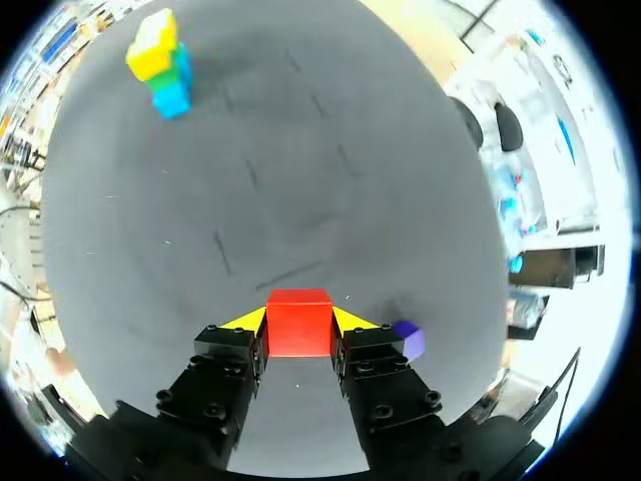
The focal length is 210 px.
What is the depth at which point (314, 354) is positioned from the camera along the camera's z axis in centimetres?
9.7

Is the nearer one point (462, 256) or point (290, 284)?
point (290, 284)

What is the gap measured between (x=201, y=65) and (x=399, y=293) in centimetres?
34.2

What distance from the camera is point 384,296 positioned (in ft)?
0.598

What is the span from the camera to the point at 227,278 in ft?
0.549

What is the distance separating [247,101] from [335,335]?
212 mm

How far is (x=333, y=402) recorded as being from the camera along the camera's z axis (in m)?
0.171

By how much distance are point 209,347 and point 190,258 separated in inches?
4.82

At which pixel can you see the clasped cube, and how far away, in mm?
(298, 334), 96 mm

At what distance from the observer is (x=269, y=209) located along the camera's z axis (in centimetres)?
17.4

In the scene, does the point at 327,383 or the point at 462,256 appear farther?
the point at 462,256

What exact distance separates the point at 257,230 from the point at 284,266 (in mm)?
37

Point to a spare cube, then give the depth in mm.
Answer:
[410,340], 151 mm

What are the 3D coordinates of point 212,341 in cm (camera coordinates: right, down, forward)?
(-3.4, 3.9, 6.4)

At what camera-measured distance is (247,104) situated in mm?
177

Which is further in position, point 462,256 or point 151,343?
point 462,256

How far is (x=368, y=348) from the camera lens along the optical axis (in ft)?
0.218

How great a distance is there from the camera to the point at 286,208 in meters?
0.176

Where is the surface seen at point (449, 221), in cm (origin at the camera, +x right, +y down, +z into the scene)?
(15.6, -1.3, 19.5)
